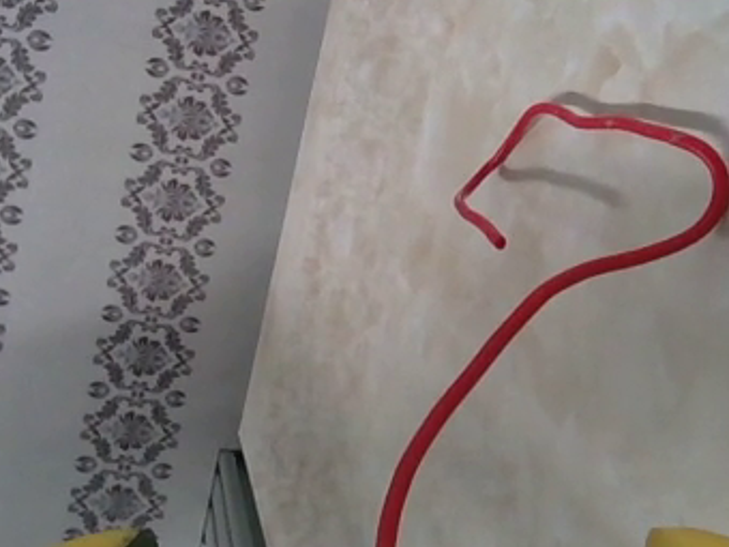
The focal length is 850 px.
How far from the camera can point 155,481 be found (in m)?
0.656

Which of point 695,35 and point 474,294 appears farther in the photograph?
point 474,294

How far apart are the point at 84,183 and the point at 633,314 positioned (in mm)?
493

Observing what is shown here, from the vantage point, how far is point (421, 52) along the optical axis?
0.337 meters

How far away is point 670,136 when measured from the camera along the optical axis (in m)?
0.166

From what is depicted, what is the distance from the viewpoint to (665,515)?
153mm

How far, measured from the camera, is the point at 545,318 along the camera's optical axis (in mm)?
207

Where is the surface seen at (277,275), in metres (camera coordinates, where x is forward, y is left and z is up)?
(0.552, 0.056, -0.001)

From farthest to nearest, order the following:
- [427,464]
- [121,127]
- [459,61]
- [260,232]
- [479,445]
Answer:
[260,232] → [121,127] → [459,61] → [427,464] → [479,445]

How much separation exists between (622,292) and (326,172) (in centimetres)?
30.1

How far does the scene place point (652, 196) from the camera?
171mm

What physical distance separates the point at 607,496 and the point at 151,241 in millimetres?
489

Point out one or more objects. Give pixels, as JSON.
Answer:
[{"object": "loose red cable", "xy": [404, 481]}]

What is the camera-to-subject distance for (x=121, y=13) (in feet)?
1.868

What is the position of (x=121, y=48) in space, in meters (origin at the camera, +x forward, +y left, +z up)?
(0.575, 0.165, 0.153)

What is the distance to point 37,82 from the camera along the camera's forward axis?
56.8 centimetres

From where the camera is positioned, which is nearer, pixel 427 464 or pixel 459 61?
pixel 427 464

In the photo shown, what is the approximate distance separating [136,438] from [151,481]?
0.038 metres
